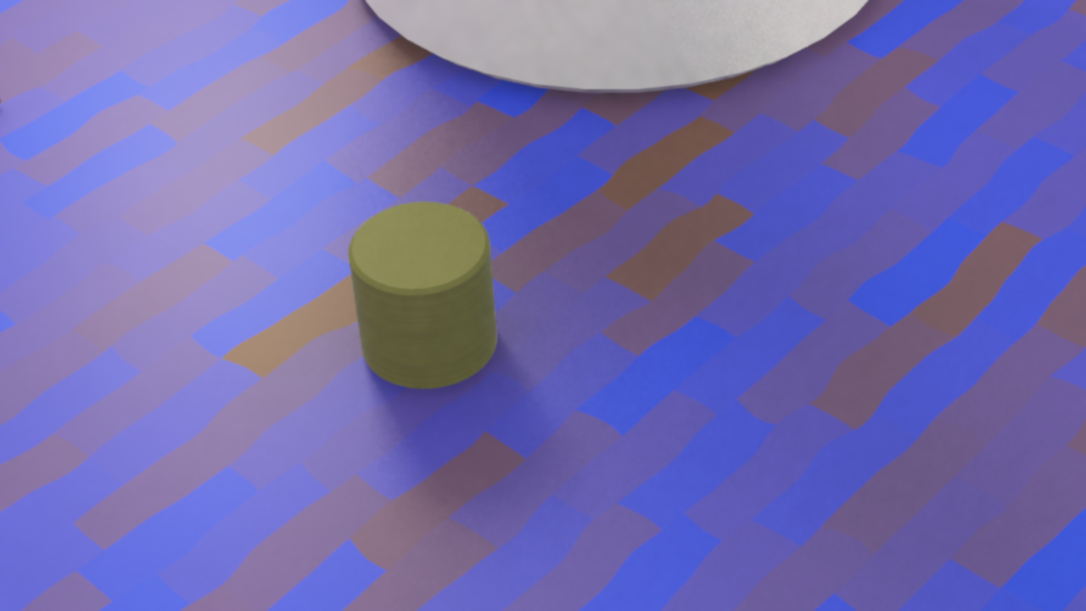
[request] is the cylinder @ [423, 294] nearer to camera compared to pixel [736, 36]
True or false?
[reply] true
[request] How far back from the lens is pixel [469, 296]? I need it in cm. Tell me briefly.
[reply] It's 37.6 centimeters away.
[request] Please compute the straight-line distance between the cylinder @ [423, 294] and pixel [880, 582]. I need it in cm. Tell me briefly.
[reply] It comes to 10.1 centimeters.
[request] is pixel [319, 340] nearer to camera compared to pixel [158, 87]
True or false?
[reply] true
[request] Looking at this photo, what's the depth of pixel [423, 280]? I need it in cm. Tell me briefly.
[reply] Approximately 37.2 centimeters.
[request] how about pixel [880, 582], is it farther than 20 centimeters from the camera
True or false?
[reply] true
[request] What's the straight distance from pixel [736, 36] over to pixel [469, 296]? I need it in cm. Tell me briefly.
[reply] That's roughly 11.2 centimeters.
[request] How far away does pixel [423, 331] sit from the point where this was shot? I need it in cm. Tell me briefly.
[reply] The camera is 37.7 centimeters from pixel [423, 331].
